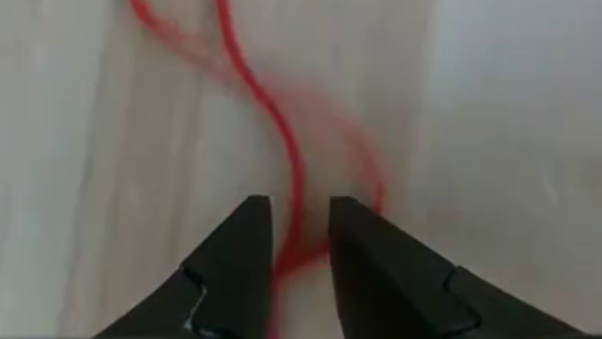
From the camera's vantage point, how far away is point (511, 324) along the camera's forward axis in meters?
0.07

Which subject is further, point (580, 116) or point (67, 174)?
point (67, 174)

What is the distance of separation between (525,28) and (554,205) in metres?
0.03

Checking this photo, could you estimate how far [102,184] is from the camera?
0.406ft

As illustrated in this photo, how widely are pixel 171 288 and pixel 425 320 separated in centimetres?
3.0

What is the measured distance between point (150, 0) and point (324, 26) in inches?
1.57

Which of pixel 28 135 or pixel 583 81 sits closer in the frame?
pixel 583 81

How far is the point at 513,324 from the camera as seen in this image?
65 mm

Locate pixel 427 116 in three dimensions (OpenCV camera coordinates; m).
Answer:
(0.024, -0.011, 0.110)

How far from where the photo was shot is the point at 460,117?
0.358 ft

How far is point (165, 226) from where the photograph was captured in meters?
0.12

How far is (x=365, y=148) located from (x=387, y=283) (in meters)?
0.04

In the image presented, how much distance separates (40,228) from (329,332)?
7.0 centimetres

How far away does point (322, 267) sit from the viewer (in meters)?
0.12

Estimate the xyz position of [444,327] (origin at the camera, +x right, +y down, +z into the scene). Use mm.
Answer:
(16, 18, 65)

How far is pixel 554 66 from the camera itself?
106 millimetres

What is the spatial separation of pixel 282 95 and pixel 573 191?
2.26 inches

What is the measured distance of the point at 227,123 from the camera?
118 millimetres

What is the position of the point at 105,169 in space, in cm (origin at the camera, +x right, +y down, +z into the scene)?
(-4.4, 0.0, 12.4)

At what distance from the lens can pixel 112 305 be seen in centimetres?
12.4
